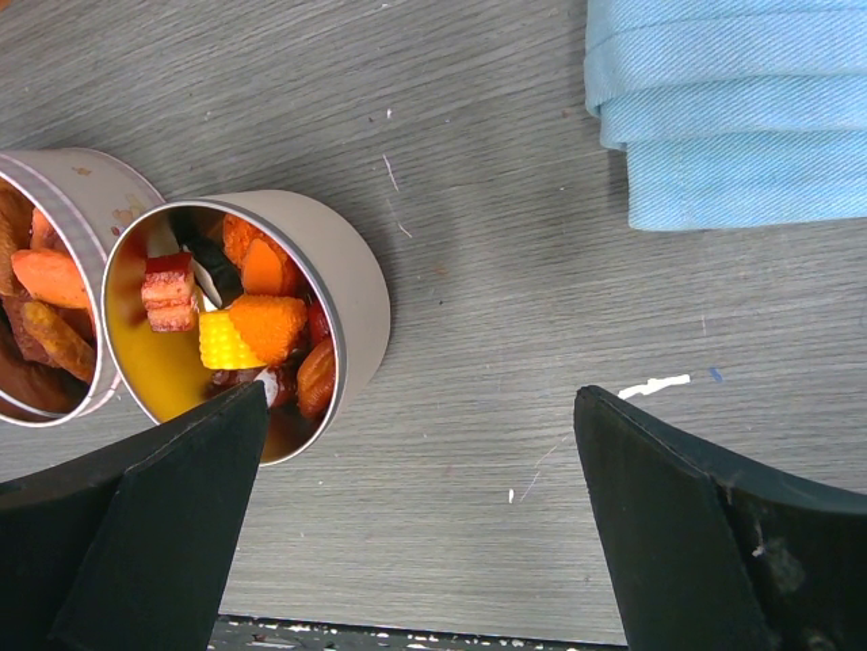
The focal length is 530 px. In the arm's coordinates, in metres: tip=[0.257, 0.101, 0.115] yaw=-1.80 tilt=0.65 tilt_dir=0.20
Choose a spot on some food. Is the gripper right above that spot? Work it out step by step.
Food: at (268, 322)
Going straight down, the gripper lands at: (489, 308)
Gap right in the picture ≈ -0.088 m
Gap up in the picture ≈ -0.003 m
Picture right, in the arm's axes = (cos(yaw), sin(yaw)) = (cos(-1.80), sin(-1.80)) = (-0.227, -0.974)
Picture up, in the arm's axes = (-sin(yaw), cos(yaw)) = (0.974, -0.227)
Move = gap right × picture right + gap up × picture up = -0.088 × (-0.227, -0.974) + (-0.003) × (0.974, -0.227) = (0.017, 0.086) m
Goal = tip + move = (0.257, 0.101) + (0.017, 0.086) = (0.274, 0.187) m
Length of the move = √(0.017² + 0.086²) = 0.088 m
Lined up (within 0.02 m)? 0.088 ≥ 0.02, so no
